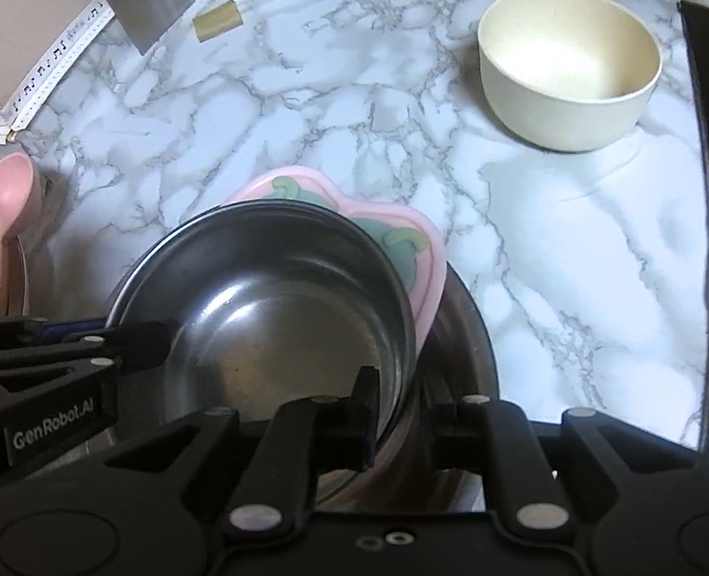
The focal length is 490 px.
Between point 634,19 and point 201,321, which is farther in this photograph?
point 634,19

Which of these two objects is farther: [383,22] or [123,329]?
[383,22]

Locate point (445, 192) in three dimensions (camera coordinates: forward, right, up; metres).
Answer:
(0.284, 0.054, 0.057)

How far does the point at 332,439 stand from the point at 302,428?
0.039ft

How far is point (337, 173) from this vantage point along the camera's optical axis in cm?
30.5

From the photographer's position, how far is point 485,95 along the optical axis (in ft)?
0.943

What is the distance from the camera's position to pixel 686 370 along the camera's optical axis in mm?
211

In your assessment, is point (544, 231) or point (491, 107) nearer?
point (544, 231)

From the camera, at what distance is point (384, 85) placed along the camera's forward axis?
33.0 centimetres

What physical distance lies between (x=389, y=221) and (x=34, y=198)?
0.266 meters

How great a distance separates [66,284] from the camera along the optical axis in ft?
1.039

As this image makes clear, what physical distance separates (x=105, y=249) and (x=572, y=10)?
1.217 feet

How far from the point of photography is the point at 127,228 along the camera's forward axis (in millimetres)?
325

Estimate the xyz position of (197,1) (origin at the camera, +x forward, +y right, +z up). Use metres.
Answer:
(0.446, -0.180, 0.308)

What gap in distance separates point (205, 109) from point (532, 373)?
309 mm

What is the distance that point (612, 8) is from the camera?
0.252m

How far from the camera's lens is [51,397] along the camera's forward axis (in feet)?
0.366
